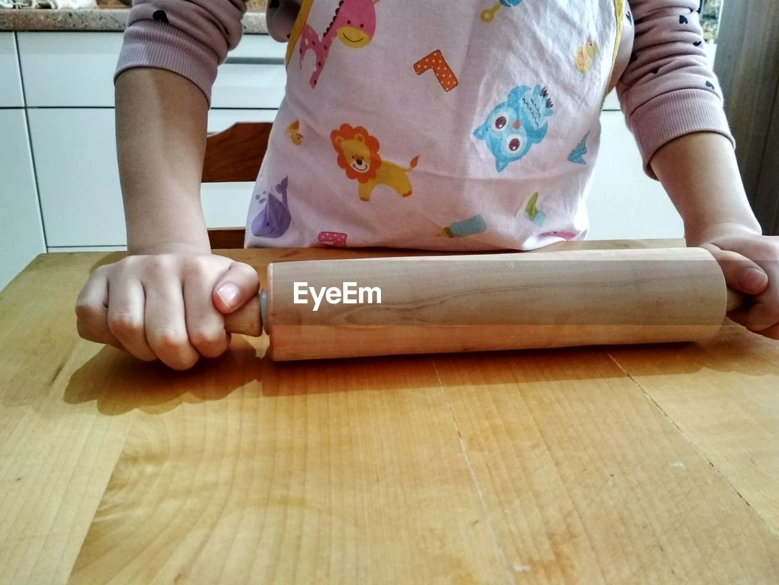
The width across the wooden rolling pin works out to 49 mm.
